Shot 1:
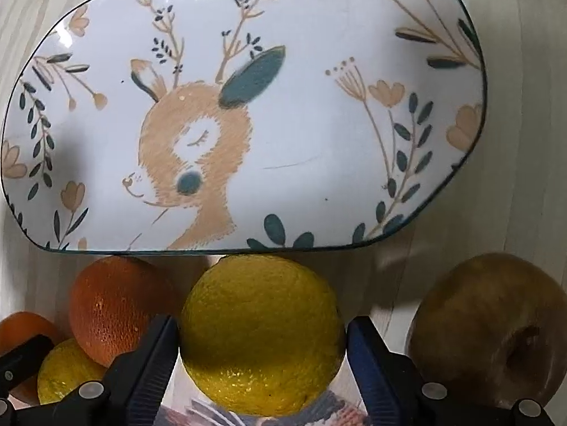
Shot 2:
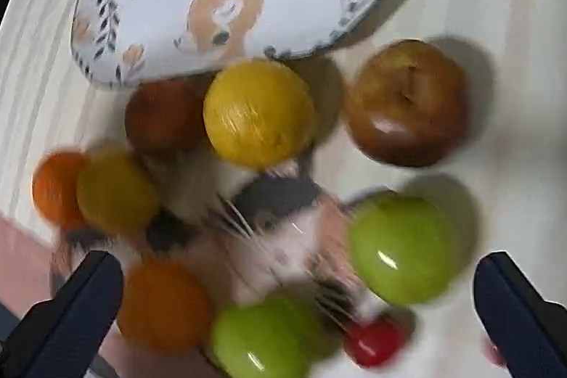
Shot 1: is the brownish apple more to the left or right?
right

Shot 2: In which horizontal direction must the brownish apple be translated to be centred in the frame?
left

